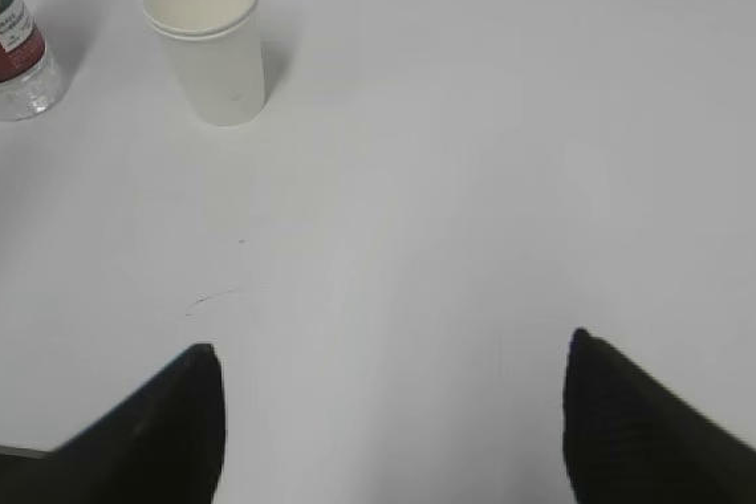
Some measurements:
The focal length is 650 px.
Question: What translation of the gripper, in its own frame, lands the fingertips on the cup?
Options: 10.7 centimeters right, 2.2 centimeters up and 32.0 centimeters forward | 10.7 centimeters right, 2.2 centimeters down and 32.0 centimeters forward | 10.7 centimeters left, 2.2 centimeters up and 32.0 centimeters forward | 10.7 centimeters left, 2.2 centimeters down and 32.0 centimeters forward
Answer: 10.7 centimeters left, 2.2 centimeters up and 32.0 centimeters forward

